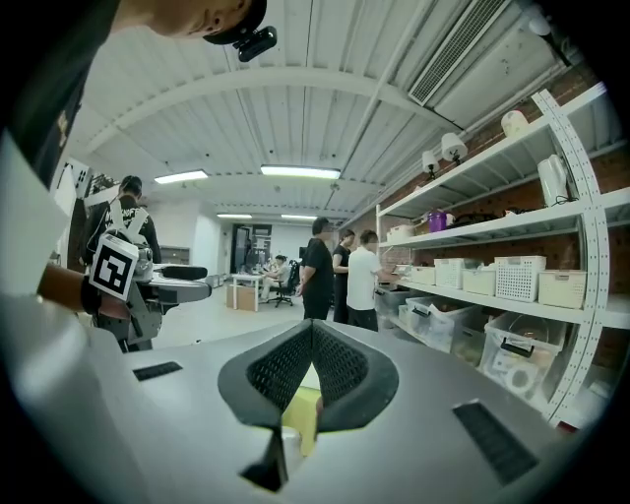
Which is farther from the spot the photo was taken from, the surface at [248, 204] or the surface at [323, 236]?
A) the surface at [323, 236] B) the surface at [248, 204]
B) the surface at [248, 204]
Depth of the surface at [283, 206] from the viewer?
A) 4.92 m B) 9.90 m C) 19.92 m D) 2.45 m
A) 4.92 m
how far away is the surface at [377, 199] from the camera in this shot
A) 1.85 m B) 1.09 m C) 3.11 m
C) 3.11 m
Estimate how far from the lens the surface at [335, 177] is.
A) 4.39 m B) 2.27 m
B) 2.27 m
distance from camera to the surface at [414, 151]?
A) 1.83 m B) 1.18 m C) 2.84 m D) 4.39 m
A) 1.83 m
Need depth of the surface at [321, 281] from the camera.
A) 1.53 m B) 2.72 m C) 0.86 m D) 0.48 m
A) 1.53 m
